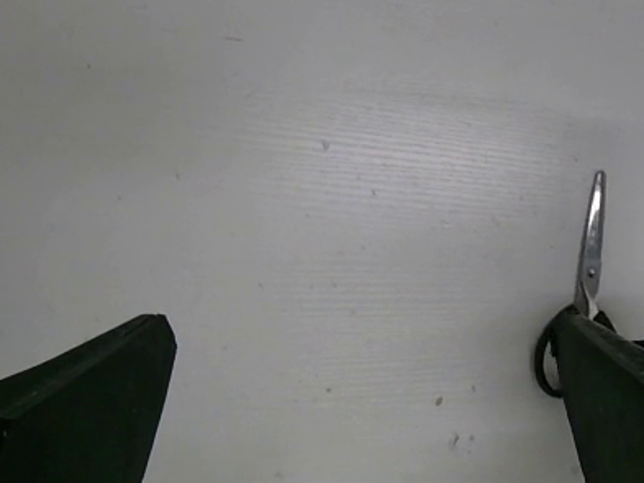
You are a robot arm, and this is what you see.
fingertip plane to the scissors: 185 millimeters
the scissors lateral side: Right
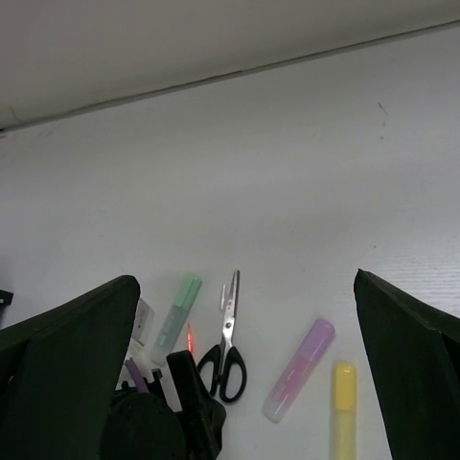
fingertip plane to the scissors: 95 millimeters
the scissors lateral side: Left
